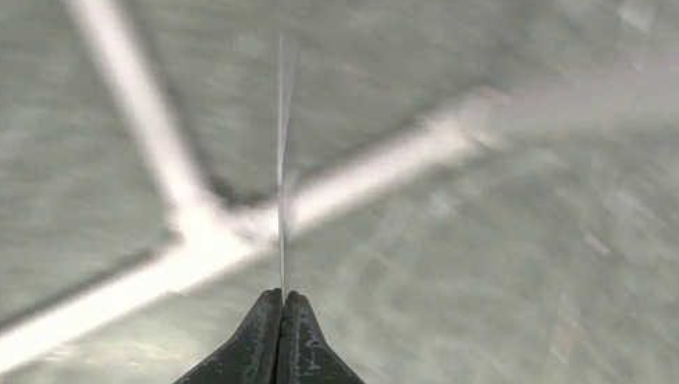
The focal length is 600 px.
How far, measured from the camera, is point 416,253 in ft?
1.402

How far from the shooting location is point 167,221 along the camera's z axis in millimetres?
386

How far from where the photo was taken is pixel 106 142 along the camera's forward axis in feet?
1.233

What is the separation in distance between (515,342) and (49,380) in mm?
330

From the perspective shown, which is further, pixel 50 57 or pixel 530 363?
pixel 530 363

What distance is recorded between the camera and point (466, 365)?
44.1 centimetres

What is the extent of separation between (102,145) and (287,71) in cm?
12.8

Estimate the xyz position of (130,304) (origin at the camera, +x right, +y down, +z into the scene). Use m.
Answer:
(-0.136, 0.072, 0.379)

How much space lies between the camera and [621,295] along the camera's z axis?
1.529 feet

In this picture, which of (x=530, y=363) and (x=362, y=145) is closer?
(x=362, y=145)

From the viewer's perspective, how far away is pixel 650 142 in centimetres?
46.3

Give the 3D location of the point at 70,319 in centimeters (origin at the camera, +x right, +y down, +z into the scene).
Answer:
(-17.1, 8.1, 36.9)

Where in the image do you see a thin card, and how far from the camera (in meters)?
[284,162], 0.402 meters

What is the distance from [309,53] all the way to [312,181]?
0.276 ft

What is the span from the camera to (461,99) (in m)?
0.428

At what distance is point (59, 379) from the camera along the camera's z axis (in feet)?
1.241

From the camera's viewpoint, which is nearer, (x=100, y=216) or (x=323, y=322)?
(x=100, y=216)

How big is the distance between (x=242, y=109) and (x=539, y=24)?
21.7 centimetres
